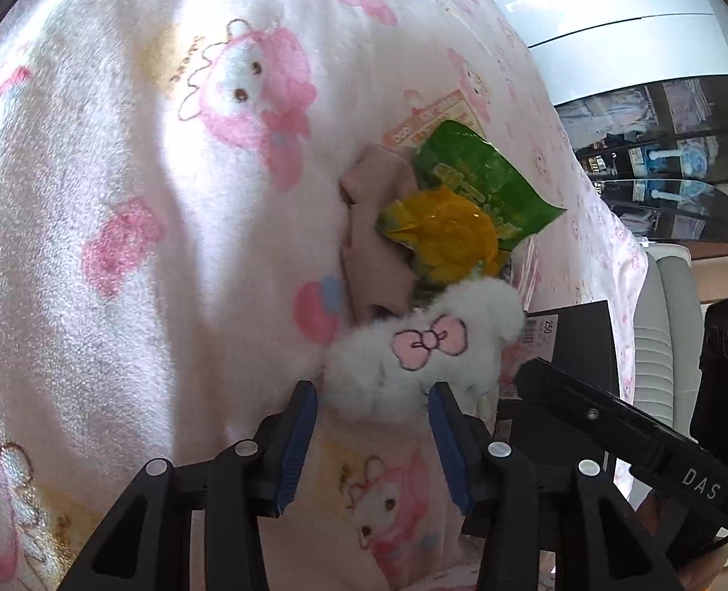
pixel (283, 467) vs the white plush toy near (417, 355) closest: pixel (283, 467)
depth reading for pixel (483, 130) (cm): 24.7
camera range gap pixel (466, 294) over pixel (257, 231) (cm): 3.6
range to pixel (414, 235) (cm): 15.3
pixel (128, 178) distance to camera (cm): 7.1
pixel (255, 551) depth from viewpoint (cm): 4.5
